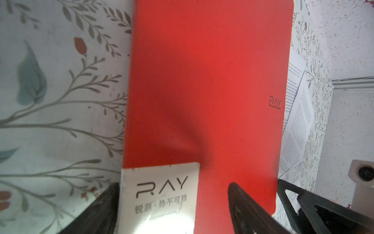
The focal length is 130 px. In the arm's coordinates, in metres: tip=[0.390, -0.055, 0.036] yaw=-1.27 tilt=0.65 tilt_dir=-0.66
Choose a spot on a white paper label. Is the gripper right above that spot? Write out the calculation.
White paper label: at (159, 190)
Going straight down, the gripper lands at: (175, 191)
Gap right in the picture ≈ -0.012 m
Gap up in the picture ≈ 0.006 m
Picture right, in the arm's axes = (cos(yaw), sin(yaw)) = (cos(-1.27), sin(-1.27)) = (0.296, -0.955)
Picture up, in the arm's axes = (-sin(yaw), cos(yaw)) = (0.955, 0.296)
Move = gap right × picture right + gap up × picture up = -0.012 × (0.296, -0.955) + 0.006 × (0.955, 0.296) = (0.002, 0.013) m
New position = tip + move = (0.390, -0.055) + (0.002, 0.013) = (0.392, -0.042) m
Distance to move = √(0.002² + 0.013²) = 0.013 m
Lined up (within 0.02 m)? 0.013 < 0.02, so yes
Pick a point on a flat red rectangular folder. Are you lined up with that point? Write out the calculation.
Flat red rectangular folder: at (202, 81)
Going straight down, the gripper lands at: (175, 191)
Gap right in the picture ≈ 0.028 m
Gap up in the picture ≈ 0.075 m
Picture right, in the arm's axes = (cos(yaw), sin(yaw)) = (cos(-1.27), sin(-1.27)) = (0.296, -0.955)
Picture up, in the arm's axes = (-sin(yaw), cos(yaw)) = (0.955, 0.296)
Move = gap right × picture right + gap up × picture up = 0.028 × (0.296, -0.955) + 0.075 × (0.955, 0.296) = (0.080, -0.005) m
New position = tip + move = (0.390, -0.055) + (0.080, -0.005) = (0.470, -0.060) m
Distance to move = √(0.080² + (-0.005)²) = 0.080 m
Lined up (within 0.02 m)? 0.080 ≥ 0.02, so no
